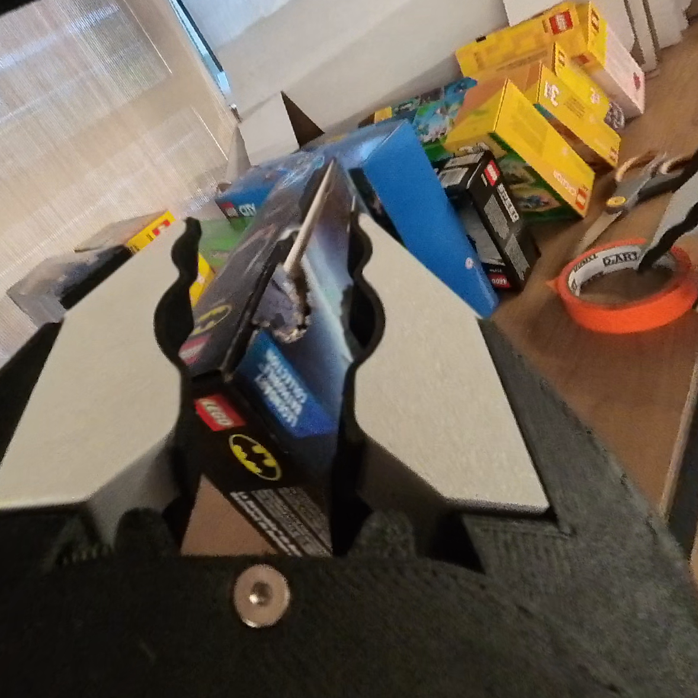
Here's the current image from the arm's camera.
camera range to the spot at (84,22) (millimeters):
583
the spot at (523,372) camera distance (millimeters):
89
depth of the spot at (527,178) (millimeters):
504
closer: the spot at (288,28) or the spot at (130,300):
spot at (130,300)
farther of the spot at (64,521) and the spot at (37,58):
spot at (37,58)
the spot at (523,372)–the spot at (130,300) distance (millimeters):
75
